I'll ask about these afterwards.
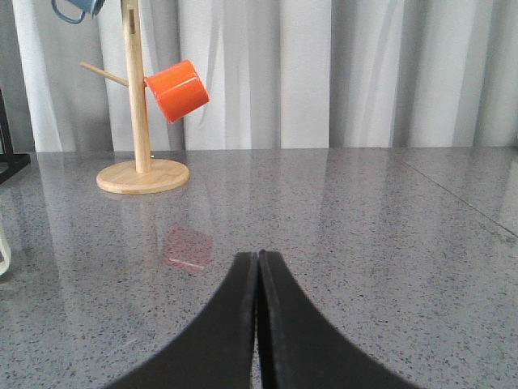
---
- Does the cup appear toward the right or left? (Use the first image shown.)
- Left
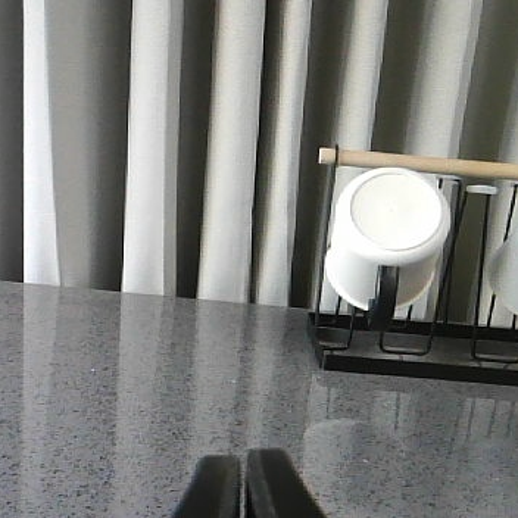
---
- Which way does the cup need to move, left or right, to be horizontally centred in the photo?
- Left
